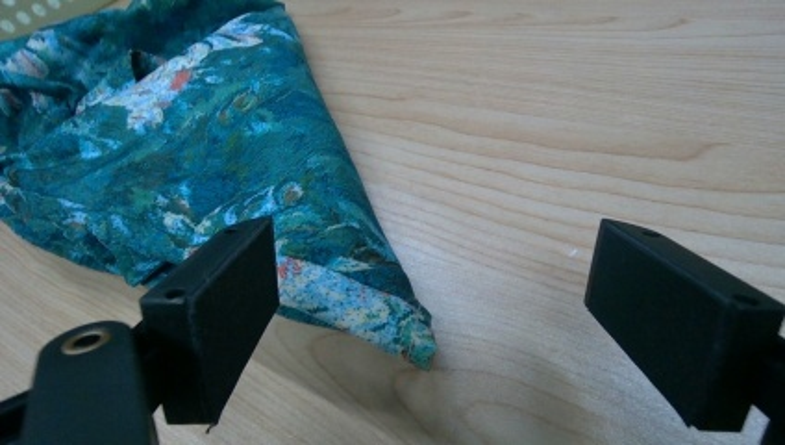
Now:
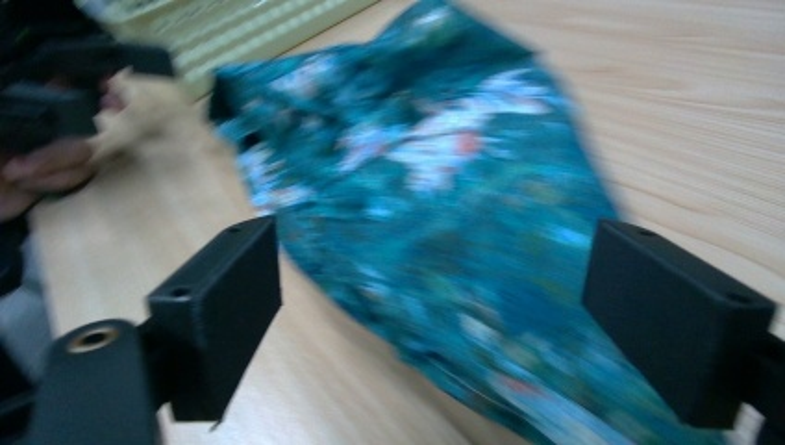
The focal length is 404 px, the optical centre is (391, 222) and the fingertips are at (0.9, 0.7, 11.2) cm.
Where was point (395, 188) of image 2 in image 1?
[105, 130]
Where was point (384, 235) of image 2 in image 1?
[90, 171]
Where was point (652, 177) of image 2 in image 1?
[366, 82]
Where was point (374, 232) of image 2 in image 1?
[77, 169]
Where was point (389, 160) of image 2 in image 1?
[102, 106]
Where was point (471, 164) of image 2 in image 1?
[184, 95]
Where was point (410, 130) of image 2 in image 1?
[135, 82]
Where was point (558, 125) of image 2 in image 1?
[266, 50]
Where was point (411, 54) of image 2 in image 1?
[146, 18]
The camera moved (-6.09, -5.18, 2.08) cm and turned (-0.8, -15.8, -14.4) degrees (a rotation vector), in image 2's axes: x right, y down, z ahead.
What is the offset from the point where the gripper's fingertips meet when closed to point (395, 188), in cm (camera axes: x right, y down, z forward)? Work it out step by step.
Match in image 1: (105, 130)
Lens distortion: small
Without the rotation = (105, 130) rotated by (0.8, 15.8, 14.4) degrees = (273, 89)
Disparity in x = 273 - 395 = -122 px
Pixels from centre = 273 - 391 = -118 px
Depth = (focal length × move right - pixels from centre × move ahead) / disparity = (404 × (-6.09) - (-118) × 2.08) / (-122) = (-2460.36 - (-245.44)) / (-122) = -2214.92 / (-122) = 18.2 cm
Right of the camera = (x - centre x) × depth / focal length = (395 - 391) × 18.2 / 404 = 0.2 cm
Down from the camera = (y - centre y) × depth / focal length = (188 - 222) × 18.2 / 404 = -1.5 cm
From the fingertips = (right, down, depth) - fingertips = (0.2, -1.5, 18.2) - (0.9, 0.7, 11.2) = (-0.7, -2.2, 7.0) cm
Between the fingers? no
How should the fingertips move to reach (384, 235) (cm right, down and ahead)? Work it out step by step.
Match in image 1: (90, 171)
Lens distortion: small
Without the rotation = (90, 171) rotated by (0.8, 15.8, 14.4) degrees = (254, 122)
Disparity in x = 254 - 384 = -130 px
Pixels from centre = 254 - 391 = -137 px
Depth = (focal length × move right - pixels from centre × move ahead) / disparity = (404 × (-6.09) - (-137) × 2.08) / (-130) = (-2460.36 - (-284.96)) / (-130) = -2175.4 / (-130) = 16.7 cm
Right of the camera = (x - centre x) × depth / focal length = (384 - 391) × 16.7 / 404 = -0.3 cm
Down from the camera = (y - centre y) × depth / focal length = (235 - 222) × 16.7 / 404 = 0.5 cm
From the fingertips = (right, down, depth) - fingertips = (-0.3, 0.5, 16.7) - (0.9, 0.7, 11.2) = (-1.2, -0.2, 5.5) cm
Between the fingers? no
